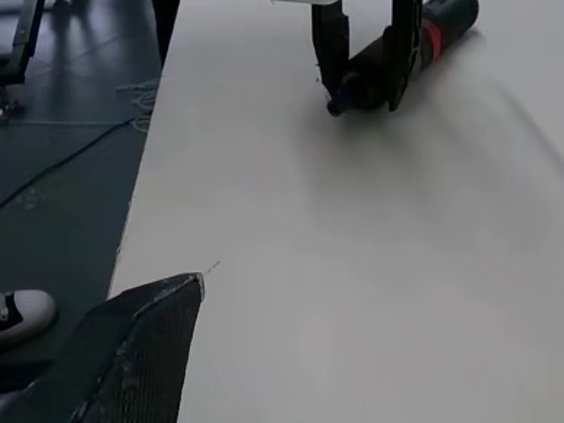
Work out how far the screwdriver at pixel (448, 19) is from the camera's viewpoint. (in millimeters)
372
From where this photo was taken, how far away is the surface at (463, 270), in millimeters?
243
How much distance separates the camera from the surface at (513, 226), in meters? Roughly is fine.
0.26
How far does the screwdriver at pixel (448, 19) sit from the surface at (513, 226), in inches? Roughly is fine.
7
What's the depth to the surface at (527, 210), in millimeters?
269
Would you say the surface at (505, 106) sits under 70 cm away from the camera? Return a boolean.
True
